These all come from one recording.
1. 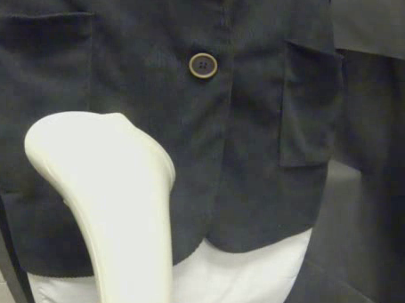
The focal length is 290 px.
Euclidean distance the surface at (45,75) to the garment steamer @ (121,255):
0.142 m
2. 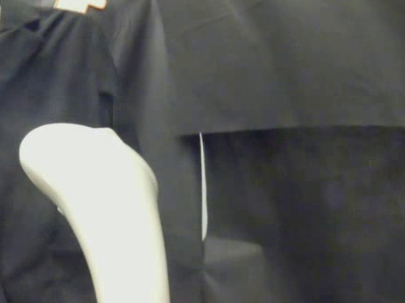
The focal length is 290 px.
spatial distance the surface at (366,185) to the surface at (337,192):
0.080 m
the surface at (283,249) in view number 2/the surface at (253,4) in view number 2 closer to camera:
the surface at (253,4) in view number 2
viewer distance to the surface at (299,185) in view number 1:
0.295 m
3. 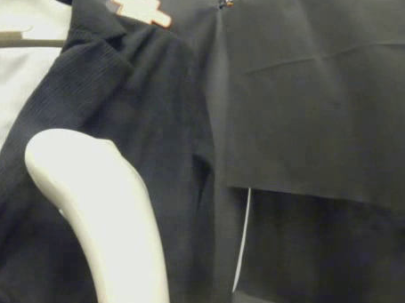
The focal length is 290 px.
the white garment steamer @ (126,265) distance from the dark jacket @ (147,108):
0.168 m
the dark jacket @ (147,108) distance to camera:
0.240 m
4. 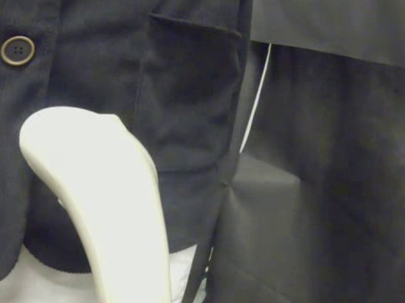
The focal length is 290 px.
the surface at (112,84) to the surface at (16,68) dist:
0.069 m
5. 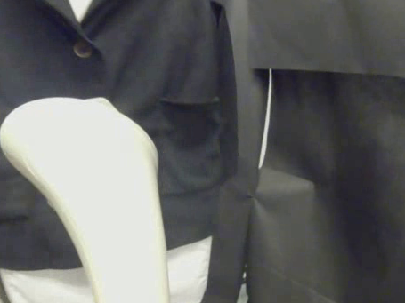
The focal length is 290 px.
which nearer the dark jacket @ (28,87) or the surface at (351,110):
the dark jacket @ (28,87)
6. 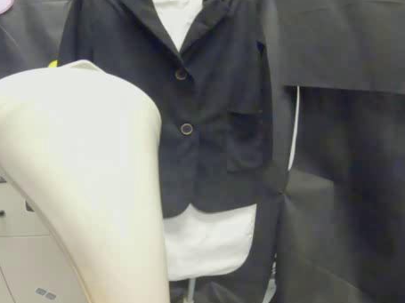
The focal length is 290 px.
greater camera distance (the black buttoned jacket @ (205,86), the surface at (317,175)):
the surface at (317,175)
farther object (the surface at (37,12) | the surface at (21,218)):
the surface at (37,12)
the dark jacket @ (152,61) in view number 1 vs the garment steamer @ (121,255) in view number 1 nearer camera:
the garment steamer
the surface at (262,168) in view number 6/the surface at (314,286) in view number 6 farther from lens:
the surface at (314,286) in view number 6
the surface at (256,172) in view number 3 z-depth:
0.754 m
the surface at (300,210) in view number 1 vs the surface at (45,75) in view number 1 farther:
the surface at (300,210) in view number 1
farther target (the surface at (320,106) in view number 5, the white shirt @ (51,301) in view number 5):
the surface at (320,106) in view number 5
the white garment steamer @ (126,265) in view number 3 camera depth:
0.103 m
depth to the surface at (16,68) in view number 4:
0.149 m
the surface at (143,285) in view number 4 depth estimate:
0.105 m
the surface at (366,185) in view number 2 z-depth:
0.541 m
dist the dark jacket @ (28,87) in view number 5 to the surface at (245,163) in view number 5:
0.812 m
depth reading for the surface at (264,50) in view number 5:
0.892 m
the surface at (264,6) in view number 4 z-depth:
0.743 m
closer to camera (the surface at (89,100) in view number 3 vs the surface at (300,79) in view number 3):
the surface at (89,100) in view number 3
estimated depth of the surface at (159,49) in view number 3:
0.269 m
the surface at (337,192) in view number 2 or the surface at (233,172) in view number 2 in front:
the surface at (337,192) in view number 2
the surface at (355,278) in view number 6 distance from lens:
0.906 m
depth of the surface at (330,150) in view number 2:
0.602 m
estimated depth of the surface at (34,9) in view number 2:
0.306 m
